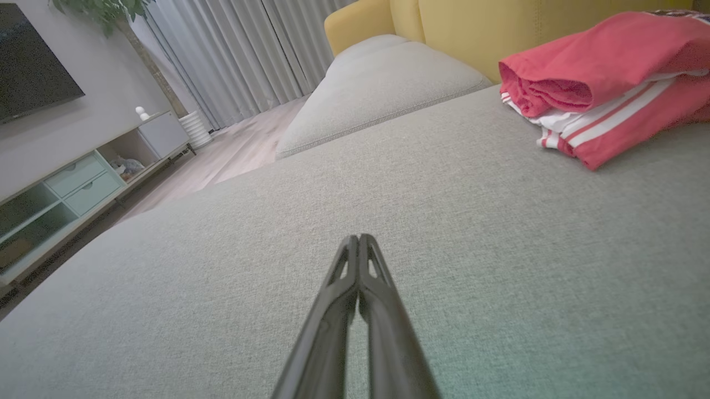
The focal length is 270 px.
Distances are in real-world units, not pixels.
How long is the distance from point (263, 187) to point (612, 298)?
0.354 m

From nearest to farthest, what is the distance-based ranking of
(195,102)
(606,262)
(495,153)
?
(606,262)
(495,153)
(195,102)

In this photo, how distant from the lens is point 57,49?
2.057 meters

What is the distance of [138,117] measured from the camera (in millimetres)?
2666

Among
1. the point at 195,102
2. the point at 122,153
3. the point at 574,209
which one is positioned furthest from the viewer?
the point at 195,102

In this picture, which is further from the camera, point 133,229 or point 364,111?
point 364,111

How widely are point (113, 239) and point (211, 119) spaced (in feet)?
12.892

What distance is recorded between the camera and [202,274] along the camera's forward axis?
0.258 meters

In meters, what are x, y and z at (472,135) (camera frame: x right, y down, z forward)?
(0.122, -0.090, 0.283)

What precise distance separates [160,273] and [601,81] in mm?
421

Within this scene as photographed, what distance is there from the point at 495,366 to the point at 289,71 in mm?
3902

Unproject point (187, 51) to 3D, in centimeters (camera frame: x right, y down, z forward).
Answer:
(-206.5, -209.3, 328.0)

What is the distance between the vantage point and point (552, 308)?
0.139m

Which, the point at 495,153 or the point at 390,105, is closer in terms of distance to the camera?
the point at 495,153

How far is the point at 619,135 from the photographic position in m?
0.185

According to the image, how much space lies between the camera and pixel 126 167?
7.569ft

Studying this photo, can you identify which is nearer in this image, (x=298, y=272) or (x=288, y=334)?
(x=288, y=334)

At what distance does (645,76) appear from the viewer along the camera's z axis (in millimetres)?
178

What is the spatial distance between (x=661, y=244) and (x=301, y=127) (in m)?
0.682

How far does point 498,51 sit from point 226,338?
0.747m

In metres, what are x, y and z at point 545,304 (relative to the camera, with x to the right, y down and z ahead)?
(0.100, 0.044, 0.141)

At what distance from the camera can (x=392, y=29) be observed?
92.46 inches

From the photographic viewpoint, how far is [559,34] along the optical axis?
473 millimetres
